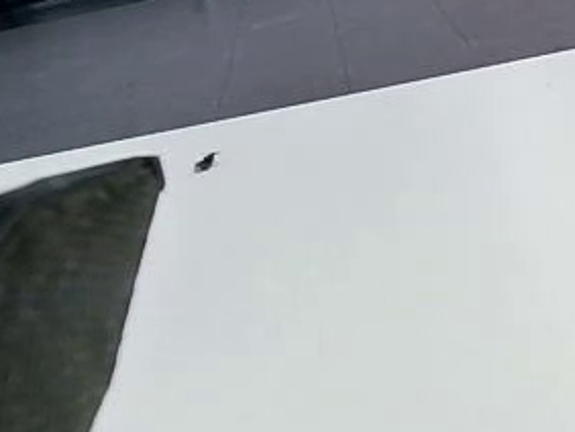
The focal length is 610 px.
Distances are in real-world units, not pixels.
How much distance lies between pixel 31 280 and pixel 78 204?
0.01 meters

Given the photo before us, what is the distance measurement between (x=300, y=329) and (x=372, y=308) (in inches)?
1.34

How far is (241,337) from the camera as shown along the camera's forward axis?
0.29 m

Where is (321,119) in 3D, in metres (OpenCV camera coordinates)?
(0.025, -0.070, 0.440)

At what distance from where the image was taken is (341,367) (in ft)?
0.87

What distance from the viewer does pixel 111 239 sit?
0.287 ft

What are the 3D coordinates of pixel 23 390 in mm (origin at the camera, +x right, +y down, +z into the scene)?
(-27, 18, 69)

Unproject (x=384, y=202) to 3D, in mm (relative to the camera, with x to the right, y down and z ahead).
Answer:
(55, -8, 343)

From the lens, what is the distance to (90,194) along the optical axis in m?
0.08

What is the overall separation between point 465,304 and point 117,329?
0.691 feet

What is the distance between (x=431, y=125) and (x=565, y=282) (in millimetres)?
161

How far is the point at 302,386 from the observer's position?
0.26 meters

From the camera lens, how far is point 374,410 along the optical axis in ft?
0.80

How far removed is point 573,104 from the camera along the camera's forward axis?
1.240 ft

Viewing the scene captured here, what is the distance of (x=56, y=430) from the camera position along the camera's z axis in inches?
2.90

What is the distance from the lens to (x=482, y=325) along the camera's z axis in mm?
261

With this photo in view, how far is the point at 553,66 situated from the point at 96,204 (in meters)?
0.42

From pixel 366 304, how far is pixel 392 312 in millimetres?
14
